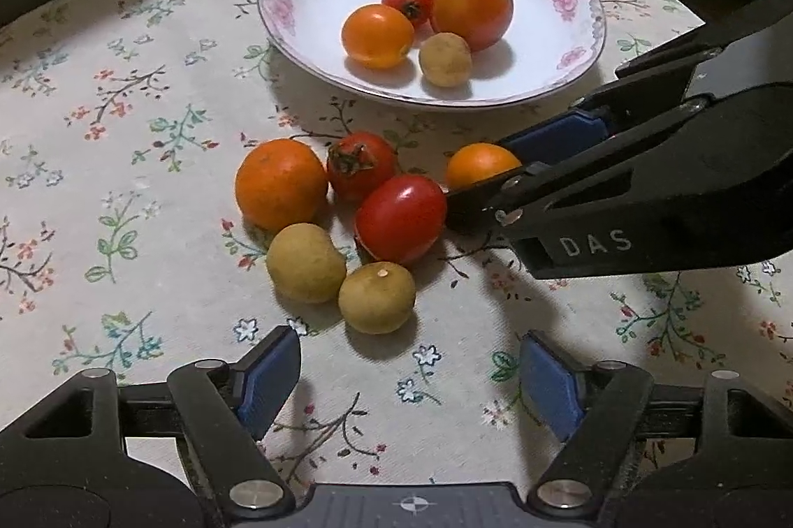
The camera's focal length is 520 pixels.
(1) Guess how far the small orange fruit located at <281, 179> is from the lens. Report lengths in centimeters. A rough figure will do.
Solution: 19
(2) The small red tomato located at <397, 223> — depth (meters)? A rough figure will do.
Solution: 0.18
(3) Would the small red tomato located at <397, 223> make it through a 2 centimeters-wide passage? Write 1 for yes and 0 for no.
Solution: 0
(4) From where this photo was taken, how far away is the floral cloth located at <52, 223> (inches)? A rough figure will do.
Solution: 8
